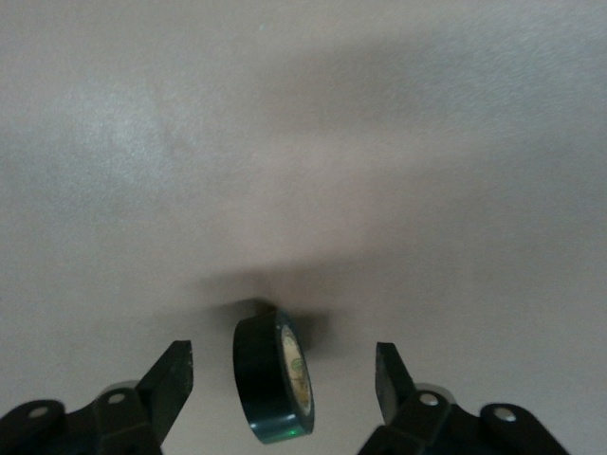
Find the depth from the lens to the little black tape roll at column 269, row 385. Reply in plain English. 13.1 centimetres, roughly.
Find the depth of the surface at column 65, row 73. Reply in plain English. 14.2 centimetres, roughly.
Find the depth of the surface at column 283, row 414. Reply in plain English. 13.2 centimetres, roughly.
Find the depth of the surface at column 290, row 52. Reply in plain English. 14.0 centimetres, roughly.
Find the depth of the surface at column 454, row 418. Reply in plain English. 10.5 centimetres, roughly.
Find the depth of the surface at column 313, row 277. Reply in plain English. 16.8 centimetres, roughly.
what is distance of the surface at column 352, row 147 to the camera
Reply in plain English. Approximately 15.1 centimetres.
